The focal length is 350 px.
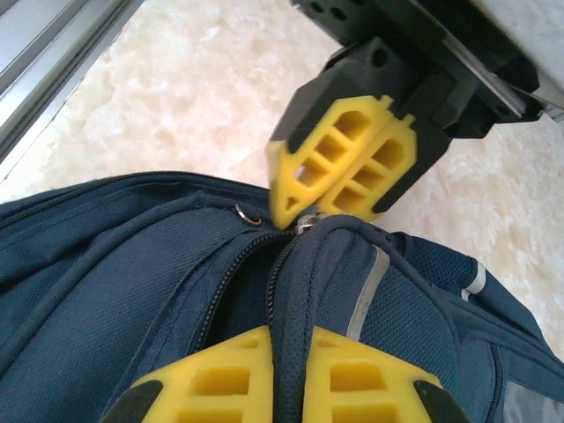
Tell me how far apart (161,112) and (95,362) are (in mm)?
196

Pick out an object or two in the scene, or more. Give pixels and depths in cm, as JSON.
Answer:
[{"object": "zipper", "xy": [231, 269], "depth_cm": 12.3}]

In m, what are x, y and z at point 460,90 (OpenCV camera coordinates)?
(0.063, -0.044, 0.121)

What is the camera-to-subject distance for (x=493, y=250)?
417 millimetres

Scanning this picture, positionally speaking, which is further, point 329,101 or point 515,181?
point 515,181

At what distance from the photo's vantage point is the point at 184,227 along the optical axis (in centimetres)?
14.1

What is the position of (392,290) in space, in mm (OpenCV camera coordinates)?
(41, 28, 128)

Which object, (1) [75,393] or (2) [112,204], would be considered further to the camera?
(2) [112,204]

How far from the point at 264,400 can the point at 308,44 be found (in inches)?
15.02

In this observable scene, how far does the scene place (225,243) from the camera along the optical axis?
0.136 m

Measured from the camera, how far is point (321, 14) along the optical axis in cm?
13.5

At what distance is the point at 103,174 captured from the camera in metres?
0.221

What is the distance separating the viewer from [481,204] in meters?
0.439

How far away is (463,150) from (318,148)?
1.328ft

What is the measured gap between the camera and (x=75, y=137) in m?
0.220

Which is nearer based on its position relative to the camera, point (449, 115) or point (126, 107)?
point (449, 115)

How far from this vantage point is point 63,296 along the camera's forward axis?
12.2cm

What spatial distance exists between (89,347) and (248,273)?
56 millimetres
